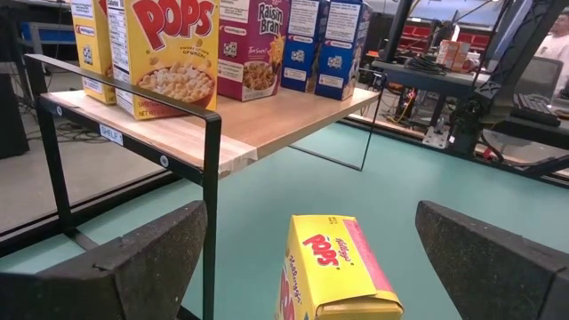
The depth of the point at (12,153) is 88.7 inches.
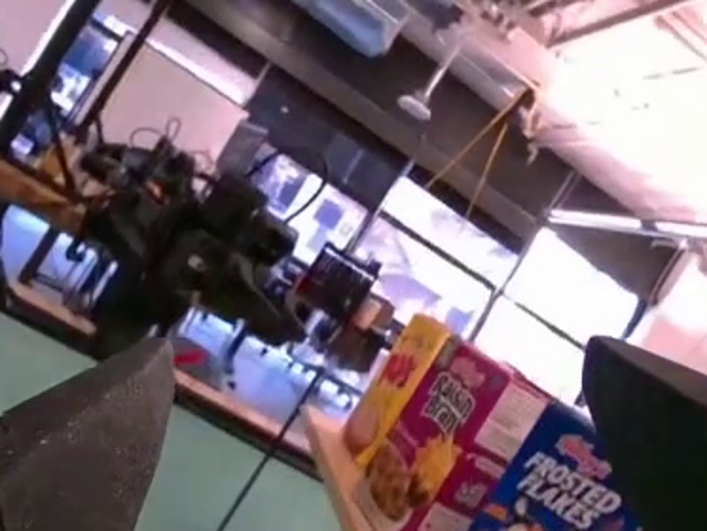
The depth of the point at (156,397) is 3.9 inches.
